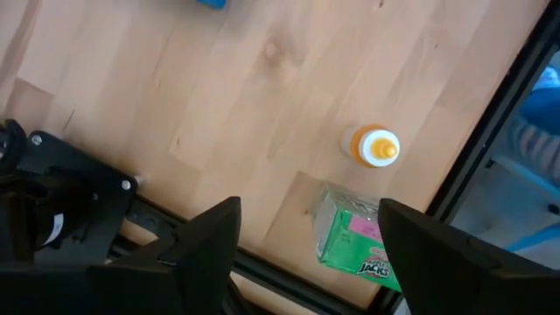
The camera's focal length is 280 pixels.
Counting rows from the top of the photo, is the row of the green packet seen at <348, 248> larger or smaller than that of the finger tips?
Larger
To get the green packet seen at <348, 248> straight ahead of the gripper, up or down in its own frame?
Down
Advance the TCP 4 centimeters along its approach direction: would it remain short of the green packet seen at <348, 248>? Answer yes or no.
Yes
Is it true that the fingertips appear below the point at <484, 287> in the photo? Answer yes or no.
No
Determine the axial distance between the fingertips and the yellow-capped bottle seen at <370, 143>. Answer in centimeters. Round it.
10 centimeters
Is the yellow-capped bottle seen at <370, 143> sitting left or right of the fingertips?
Right
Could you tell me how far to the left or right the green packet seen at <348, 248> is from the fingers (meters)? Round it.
Right: 0.03 meters
